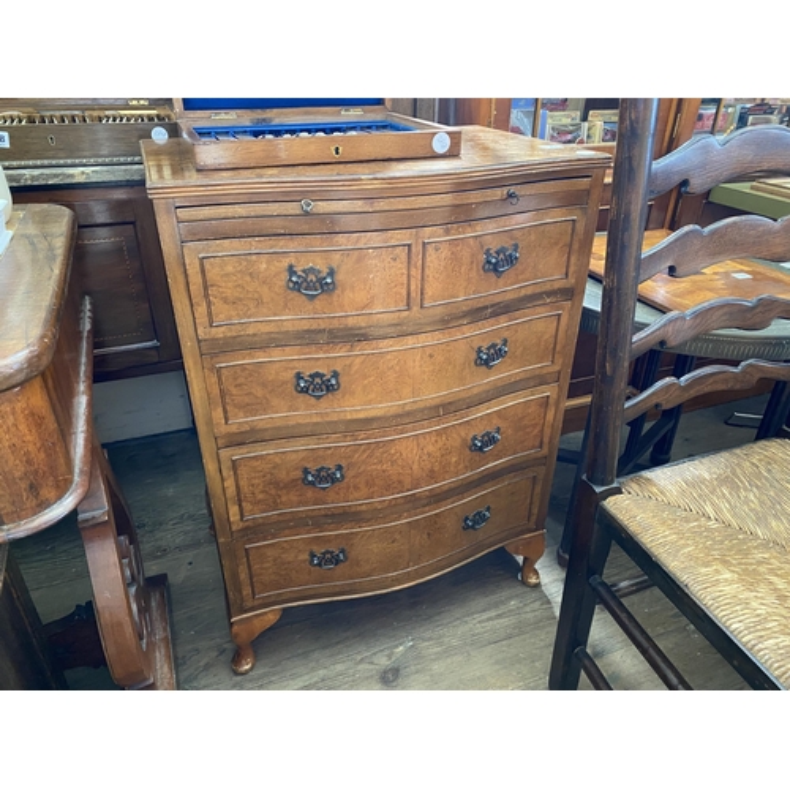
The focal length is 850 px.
Next: overall length of the display case at 305,133. Report lengths in cm. 35.0 cm.
Say the depth of the display case at 305,133. Report lengths in cm. 106.9 cm.
